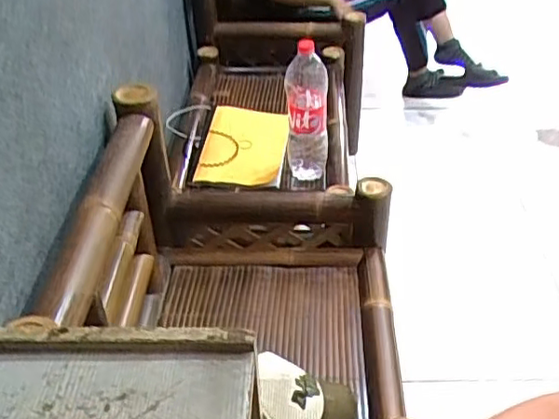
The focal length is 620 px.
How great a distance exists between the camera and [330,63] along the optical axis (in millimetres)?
1844

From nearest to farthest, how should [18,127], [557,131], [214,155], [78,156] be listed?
1. [18,127]
2. [78,156]
3. [214,155]
4. [557,131]

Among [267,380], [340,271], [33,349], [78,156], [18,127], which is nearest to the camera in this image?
[33,349]

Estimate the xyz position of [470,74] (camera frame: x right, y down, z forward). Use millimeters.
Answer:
(629, -445, 2020)

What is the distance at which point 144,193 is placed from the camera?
3.683 feet

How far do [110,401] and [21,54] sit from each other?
62.6 centimetres

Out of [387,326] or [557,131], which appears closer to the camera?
[387,326]

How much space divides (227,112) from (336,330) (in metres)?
0.699

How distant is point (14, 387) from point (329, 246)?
995 mm

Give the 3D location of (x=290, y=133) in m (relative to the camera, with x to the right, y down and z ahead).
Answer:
(0.024, -0.169, 1.382)

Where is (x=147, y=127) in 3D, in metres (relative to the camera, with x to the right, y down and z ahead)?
(-0.227, -0.142, 1.086)

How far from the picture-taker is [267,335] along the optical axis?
1187 mm

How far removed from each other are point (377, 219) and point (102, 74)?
59.3 centimetres

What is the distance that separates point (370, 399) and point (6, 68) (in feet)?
2.449

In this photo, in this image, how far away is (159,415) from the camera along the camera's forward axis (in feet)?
1.113

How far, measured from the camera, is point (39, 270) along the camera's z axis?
2.843 ft

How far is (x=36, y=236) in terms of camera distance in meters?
0.853

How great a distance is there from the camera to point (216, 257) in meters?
1.283

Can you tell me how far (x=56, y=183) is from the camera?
923mm

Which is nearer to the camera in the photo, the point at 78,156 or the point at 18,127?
the point at 18,127

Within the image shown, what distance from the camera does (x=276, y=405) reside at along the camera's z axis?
89.1 cm

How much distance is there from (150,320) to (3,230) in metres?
0.402

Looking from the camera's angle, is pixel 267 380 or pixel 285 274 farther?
pixel 285 274
